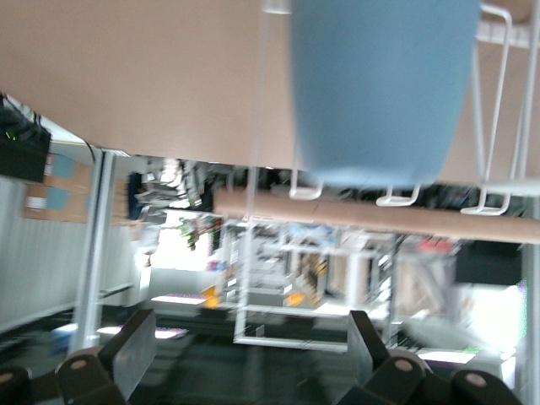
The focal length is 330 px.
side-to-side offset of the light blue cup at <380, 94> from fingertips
2.2 inches to the right
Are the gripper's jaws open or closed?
The gripper is open, with a wide gap between its two fingers.
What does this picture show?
It shows a close view of a light blue cup-like object beside a white wire rack on a tan surface, with dark gripper fingers and a blurry, cluttered room beyond.
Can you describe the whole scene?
The view looks upside down, with a tan tabletop filling the upper part and a smooth light blue cup-like object and white wire rack in front of it. Two dark gripper fingers reach in from the bottom edge. Behind them is a blurry indoor workspace with metal posts, white frames, cardboard boxes and bright lights.
